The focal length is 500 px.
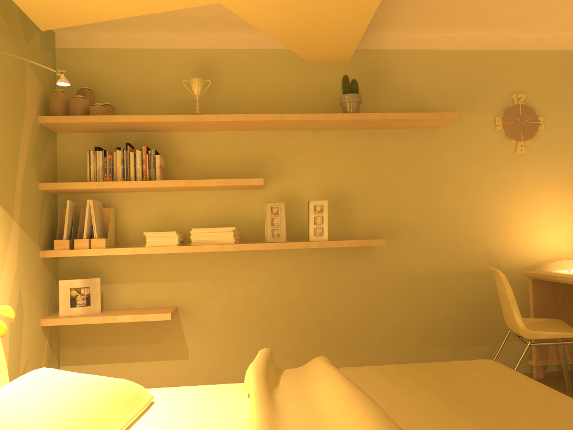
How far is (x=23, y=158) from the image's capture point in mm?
2735

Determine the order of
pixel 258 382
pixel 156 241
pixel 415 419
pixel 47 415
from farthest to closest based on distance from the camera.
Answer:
1. pixel 156 241
2. pixel 258 382
3. pixel 415 419
4. pixel 47 415

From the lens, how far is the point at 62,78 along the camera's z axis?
1910mm

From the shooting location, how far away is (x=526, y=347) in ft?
8.82

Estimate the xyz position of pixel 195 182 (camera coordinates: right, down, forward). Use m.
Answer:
(-0.56, -0.20, 3.02)

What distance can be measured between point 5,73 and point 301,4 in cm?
155

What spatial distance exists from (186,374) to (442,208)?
81.8 inches

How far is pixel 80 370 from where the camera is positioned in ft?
10.5

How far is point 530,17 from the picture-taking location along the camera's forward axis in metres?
3.27

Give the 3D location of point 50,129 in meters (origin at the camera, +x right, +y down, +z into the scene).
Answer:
(-1.49, -0.54, 3.13)

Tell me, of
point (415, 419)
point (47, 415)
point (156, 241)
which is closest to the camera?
point (47, 415)

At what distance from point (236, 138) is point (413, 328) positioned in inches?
70.0

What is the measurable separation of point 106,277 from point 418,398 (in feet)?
7.27

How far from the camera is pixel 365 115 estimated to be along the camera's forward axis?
3.14m

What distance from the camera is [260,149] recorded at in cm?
337

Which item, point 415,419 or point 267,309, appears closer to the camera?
point 415,419

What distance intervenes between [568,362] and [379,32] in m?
2.57

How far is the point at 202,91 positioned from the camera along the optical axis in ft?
11.0

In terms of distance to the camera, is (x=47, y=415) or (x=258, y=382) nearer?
(x=47, y=415)

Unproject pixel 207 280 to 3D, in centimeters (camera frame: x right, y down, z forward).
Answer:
(-52, 43, 330)

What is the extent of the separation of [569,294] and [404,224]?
3.94 ft

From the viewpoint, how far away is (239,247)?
3031 millimetres

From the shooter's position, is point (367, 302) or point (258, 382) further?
point (367, 302)
